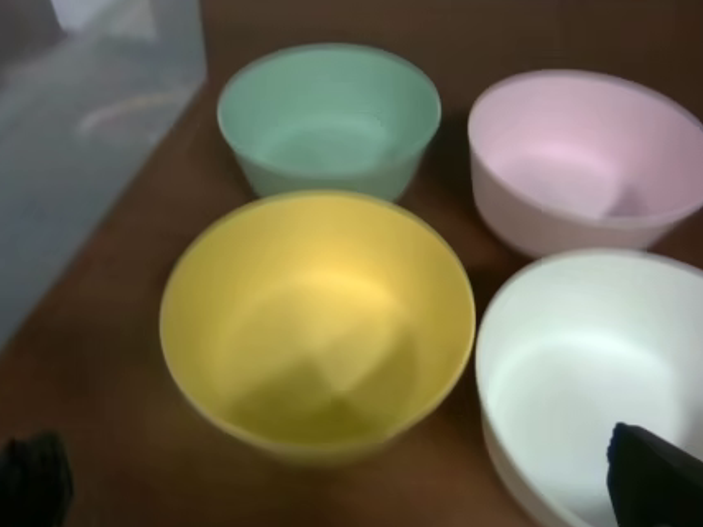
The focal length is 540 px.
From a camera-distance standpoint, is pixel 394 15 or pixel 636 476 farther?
pixel 394 15

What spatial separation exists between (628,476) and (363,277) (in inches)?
7.14

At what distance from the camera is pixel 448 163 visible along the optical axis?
336 mm

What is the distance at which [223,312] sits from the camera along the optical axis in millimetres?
245

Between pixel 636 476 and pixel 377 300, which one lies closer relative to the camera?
pixel 636 476

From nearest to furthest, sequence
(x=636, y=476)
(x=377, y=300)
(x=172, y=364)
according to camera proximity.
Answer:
1. (x=636, y=476)
2. (x=172, y=364)
3. (x=377, y=300)

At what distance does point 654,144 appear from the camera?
0.980 ft

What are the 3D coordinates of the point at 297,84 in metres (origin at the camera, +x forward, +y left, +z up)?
(0.338, 0.035, 0.114)

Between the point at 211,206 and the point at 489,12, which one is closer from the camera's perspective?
the point at 211,206

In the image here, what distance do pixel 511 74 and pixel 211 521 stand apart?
358 millimetres

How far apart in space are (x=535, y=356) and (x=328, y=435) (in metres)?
0.101

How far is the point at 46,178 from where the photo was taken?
0.821 feet

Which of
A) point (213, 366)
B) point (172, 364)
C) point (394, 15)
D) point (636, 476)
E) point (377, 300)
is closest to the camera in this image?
point (636, 476)

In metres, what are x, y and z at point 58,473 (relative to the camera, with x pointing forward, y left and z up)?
(0.090, 0.051, -0.036)

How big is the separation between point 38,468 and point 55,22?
0.410 meters

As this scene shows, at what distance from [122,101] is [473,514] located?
10.56 inches

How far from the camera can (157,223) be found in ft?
0.983

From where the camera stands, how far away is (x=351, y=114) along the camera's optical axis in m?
0.355

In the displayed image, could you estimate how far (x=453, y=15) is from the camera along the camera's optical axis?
468 mm

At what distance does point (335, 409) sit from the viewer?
0.229 meters

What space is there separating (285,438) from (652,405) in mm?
157

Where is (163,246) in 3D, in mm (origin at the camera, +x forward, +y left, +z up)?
(289, 103, 9)

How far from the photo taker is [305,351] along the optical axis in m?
0.247
